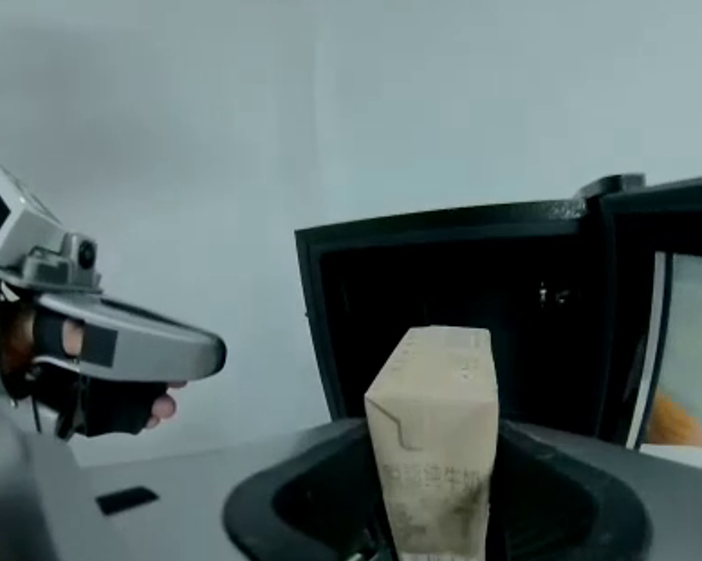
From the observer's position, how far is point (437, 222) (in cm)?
24.3

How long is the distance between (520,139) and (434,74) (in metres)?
0.239

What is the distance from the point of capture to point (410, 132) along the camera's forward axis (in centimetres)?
55.4

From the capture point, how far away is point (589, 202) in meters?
0.156

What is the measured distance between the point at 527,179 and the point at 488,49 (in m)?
0.292

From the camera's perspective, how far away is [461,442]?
67 mm

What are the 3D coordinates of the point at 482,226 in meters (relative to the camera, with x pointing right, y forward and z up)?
(0.113, 0.218, 0.050)

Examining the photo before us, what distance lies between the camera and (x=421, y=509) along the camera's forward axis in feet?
0.254

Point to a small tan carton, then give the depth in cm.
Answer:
(434, 444), 7.1 cm

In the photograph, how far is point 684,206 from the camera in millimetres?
63

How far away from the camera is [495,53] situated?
1.343 feet

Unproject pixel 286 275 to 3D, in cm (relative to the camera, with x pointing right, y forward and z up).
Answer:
(-18.4, 80.2, 1.6)

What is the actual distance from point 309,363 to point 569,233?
804 millimetres

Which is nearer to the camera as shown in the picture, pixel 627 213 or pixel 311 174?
pixel 627 213

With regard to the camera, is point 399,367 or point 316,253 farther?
point 316,253

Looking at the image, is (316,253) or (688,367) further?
(316,253)

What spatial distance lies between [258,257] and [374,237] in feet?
1.970

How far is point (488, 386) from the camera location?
7.1 centimetres
